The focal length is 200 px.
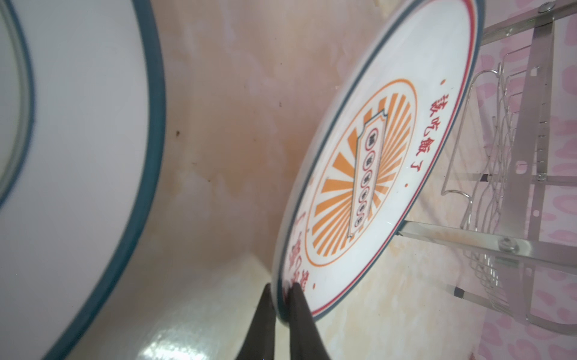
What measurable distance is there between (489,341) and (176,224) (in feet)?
3.02

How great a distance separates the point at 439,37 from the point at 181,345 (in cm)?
18.7

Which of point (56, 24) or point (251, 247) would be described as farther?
point (251, 247)

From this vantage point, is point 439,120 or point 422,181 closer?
point 439,120

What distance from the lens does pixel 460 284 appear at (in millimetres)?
389

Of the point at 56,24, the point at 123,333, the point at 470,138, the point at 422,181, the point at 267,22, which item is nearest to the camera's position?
the point at 56,24

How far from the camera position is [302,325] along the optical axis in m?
0.07

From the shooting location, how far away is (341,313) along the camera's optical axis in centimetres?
16.6

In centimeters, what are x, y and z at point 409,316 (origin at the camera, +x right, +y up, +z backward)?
(16.0, -15.9, -25.0)

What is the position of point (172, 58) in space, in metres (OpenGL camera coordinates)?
(-0.043, 0.046, -0.081)

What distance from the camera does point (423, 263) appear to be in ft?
0.88

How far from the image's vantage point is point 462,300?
0.41 m

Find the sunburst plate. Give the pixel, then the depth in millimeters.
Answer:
[368,174], 129 millimeters

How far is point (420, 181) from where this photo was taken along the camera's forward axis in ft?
0.59

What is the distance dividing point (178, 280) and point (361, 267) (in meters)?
0.14

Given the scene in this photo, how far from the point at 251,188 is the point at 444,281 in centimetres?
38.8

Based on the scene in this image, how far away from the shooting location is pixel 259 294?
4.61 inches

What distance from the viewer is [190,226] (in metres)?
0.09
